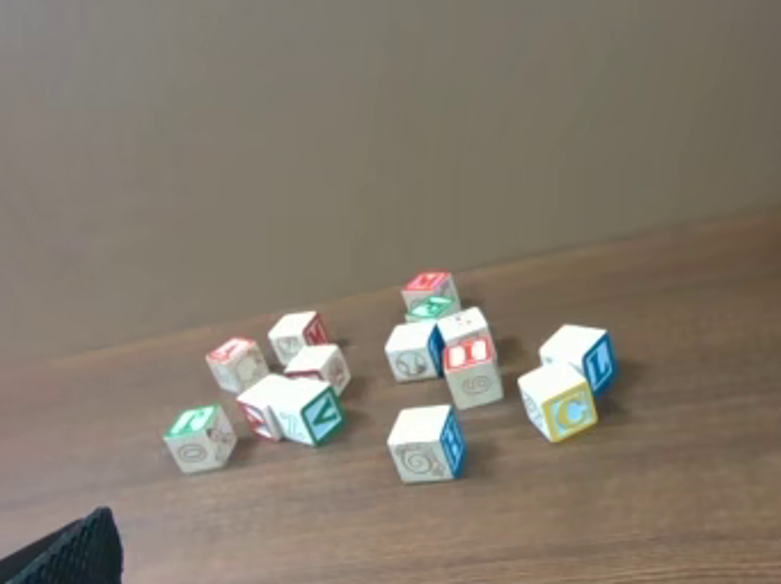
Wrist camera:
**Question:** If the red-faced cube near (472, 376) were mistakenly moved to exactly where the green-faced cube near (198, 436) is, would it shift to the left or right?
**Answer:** left

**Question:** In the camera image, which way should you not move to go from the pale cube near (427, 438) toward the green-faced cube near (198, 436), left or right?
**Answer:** right

